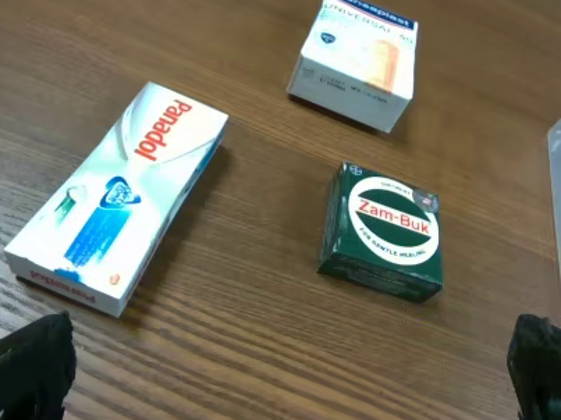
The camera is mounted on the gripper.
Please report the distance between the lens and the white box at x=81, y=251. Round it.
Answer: About 18 cm.
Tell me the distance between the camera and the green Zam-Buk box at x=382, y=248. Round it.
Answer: 23 cm.
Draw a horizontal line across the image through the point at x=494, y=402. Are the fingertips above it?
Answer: Yes.
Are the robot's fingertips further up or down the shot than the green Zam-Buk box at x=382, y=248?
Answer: In the shot, the robot's fingertips appear further down.
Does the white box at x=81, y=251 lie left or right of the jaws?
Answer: That's left.
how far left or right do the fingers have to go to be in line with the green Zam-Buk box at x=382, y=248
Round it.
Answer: My estimate is 5 cm to the right.
